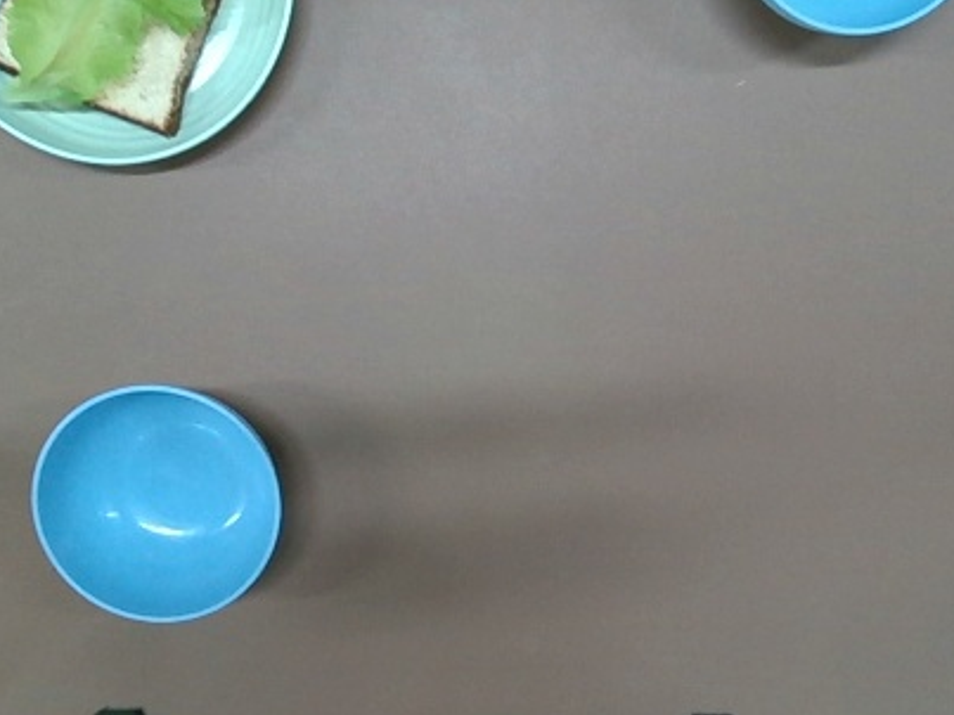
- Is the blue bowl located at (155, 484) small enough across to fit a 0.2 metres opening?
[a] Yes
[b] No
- a
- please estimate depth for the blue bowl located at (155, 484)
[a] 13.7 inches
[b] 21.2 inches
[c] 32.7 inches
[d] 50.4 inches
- b
